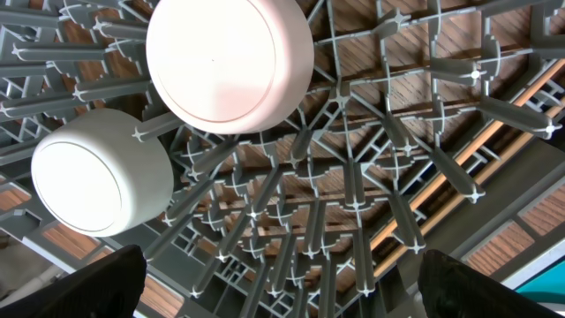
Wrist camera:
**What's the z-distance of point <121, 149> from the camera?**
~22.7 cm

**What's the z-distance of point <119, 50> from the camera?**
~24.8 cm

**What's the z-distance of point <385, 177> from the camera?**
~26.7 cm

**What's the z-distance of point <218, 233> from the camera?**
~32.7 cm

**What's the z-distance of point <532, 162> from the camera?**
~21.7 cm

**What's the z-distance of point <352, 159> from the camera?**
~26.1 cm

